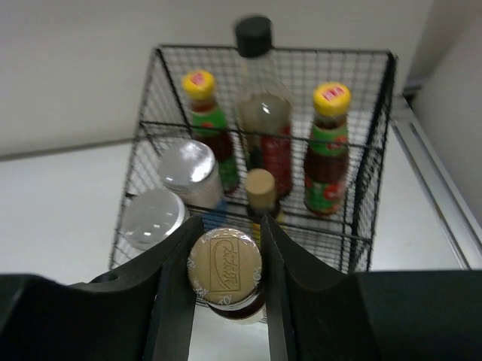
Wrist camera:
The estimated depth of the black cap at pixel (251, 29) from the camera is 9.1 inches.
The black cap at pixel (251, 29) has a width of 1.1 inches.
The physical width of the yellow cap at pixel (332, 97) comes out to 1.3 inches.
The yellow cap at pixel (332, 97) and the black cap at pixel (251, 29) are 3.6 inches apart.
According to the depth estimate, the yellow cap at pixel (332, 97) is 10.3 inches from the camera.
